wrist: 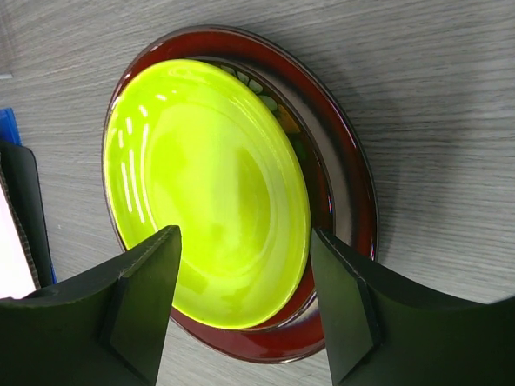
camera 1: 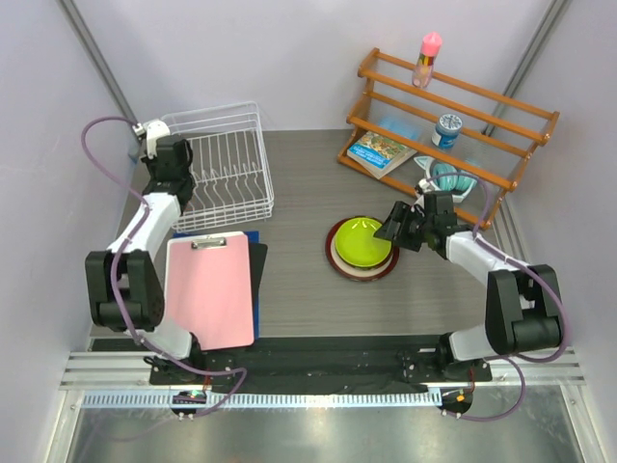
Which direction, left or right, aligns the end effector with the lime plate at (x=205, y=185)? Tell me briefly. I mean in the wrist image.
To line up with the lime plate at (x=205, y=185), the gripper must shift left.

